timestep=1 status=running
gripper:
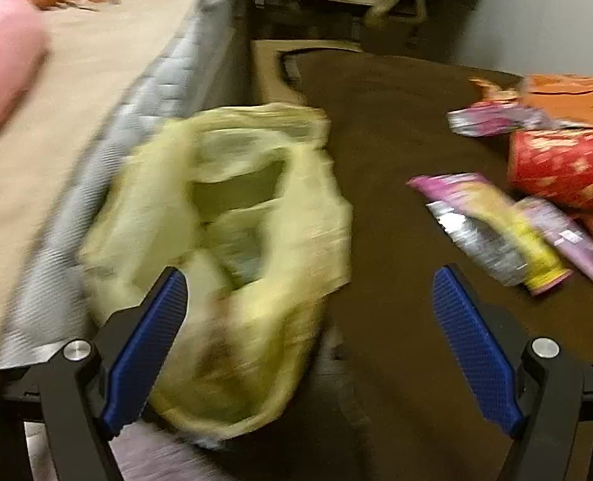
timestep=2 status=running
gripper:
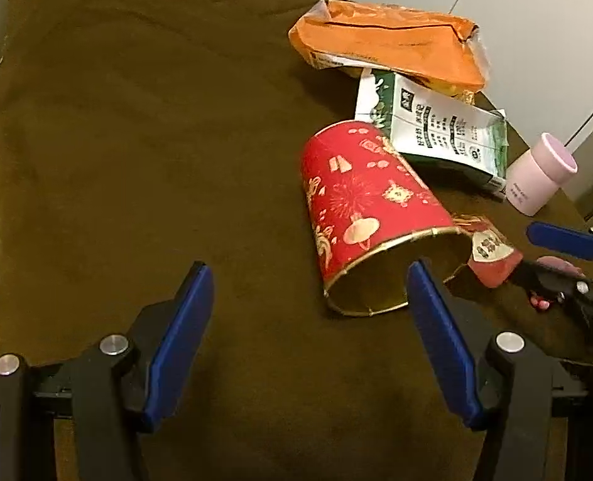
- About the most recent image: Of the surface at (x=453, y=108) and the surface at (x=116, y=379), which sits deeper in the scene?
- The surface at (x=453, y=108) sits farther back.
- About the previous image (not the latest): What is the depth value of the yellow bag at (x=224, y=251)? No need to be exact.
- It's 35 cm away.
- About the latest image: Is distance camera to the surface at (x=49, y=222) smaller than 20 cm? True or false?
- True.
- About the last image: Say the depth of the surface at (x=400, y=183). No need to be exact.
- Estimated at 16 cm.
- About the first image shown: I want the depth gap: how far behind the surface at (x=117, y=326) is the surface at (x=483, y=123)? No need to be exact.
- Estimated 27 cm.
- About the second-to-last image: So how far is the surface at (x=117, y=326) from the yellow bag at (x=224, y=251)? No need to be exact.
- I'd say 27 cm.
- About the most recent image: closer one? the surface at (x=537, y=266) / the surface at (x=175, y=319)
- Going with the surface at (x=175, y=319).
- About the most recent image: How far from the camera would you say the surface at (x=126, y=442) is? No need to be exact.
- The surface at (x=126, y=442) sits about 5 cm away.
